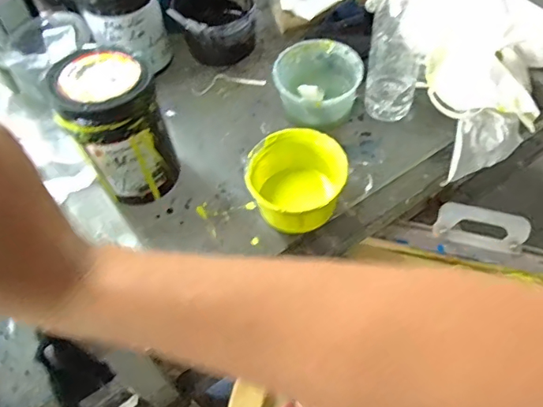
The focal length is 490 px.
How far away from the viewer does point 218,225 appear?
603 millimetres

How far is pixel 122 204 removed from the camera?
0.630 meters

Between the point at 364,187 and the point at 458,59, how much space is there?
23.9 cm

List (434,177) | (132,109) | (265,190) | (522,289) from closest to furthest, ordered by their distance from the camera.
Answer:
(522,289), (132,109), (265,190), (434,177)

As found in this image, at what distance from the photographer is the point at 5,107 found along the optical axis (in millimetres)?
677

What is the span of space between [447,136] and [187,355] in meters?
0.533

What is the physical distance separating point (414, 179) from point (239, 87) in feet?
0.954

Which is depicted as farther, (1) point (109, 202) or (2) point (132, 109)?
(1) point (109, 202)

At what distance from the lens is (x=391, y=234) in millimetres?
693

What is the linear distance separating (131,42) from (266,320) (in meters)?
0.580

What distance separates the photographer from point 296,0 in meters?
0.776

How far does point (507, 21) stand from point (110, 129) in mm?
578

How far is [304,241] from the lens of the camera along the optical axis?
2.036 feet

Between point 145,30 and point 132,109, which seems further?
point 145,30

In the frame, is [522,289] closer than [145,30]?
Yes

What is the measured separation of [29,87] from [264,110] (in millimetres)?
330

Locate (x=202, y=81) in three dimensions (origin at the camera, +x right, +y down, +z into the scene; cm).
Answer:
(-10.5, -18.5, 73.7)

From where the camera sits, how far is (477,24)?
2.311 feet

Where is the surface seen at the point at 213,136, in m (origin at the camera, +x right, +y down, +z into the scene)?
(-0.082, -0.096, 0.690)

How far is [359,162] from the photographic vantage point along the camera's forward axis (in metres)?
0.640

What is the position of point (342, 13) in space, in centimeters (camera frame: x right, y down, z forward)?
(11.2, -29.8, 76.2)

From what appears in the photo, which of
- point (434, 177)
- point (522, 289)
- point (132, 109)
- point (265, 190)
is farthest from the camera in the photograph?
point (434, 177)

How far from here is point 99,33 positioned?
0.682 metres
